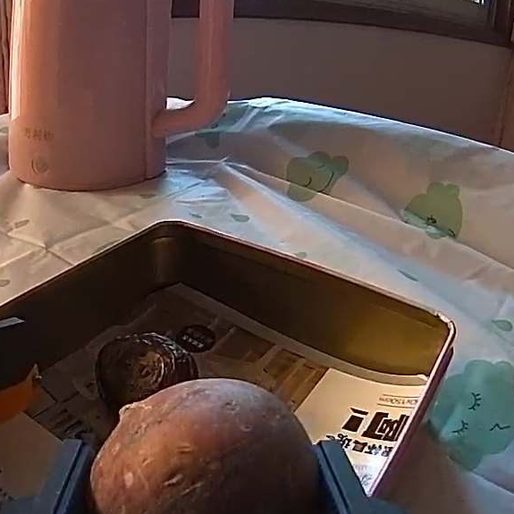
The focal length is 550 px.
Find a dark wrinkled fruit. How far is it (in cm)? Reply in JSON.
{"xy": [133, 366], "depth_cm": 20.8}
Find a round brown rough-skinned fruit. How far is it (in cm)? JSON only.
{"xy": [202, 475], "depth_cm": 9.0}
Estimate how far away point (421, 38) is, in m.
1.538
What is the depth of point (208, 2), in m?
0.355
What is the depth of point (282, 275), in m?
0.246
